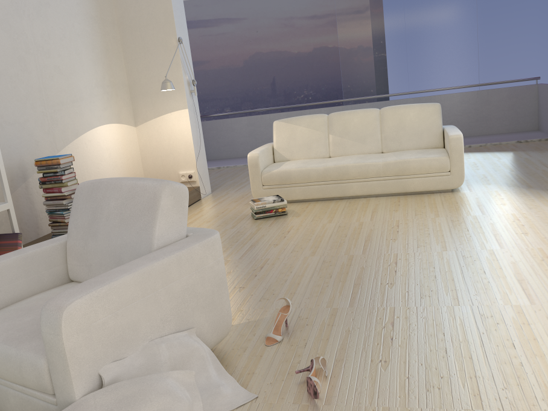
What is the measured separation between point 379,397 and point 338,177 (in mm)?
3605

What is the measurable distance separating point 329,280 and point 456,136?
258 centimetres

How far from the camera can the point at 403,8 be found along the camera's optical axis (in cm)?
789

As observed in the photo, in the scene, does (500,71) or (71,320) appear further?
(500,71)

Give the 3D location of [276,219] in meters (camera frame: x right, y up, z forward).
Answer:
(0.03, -0.13, 5.02)

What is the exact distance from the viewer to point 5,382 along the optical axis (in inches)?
80.4

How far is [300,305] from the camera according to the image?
2.95m

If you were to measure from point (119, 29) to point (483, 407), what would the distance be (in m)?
5.75

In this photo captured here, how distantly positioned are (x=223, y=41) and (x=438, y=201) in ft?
30.5

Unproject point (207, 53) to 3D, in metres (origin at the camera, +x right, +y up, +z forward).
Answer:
(-1.59, 3.62, 12.79)

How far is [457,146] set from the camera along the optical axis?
5.13m

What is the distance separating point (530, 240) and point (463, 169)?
5.59ft

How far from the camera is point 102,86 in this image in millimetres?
5846

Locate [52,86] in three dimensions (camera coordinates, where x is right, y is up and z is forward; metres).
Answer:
(-2.07, 1.11, 5.01)

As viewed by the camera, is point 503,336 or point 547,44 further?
point 547,44

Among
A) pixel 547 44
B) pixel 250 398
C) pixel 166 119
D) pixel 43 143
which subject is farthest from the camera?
pixel 547 44

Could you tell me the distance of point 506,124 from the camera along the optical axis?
7919 millimetres

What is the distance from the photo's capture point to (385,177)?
535cm

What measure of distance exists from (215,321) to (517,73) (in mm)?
6969

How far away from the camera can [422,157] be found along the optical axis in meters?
5.25

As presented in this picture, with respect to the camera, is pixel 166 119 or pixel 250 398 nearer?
pixel 250 398

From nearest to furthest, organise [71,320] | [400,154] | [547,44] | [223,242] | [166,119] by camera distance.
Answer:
[71,320] < [223,242] < [400,154] < [166,119] < [547,44]

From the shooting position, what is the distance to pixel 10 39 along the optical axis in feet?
14.8
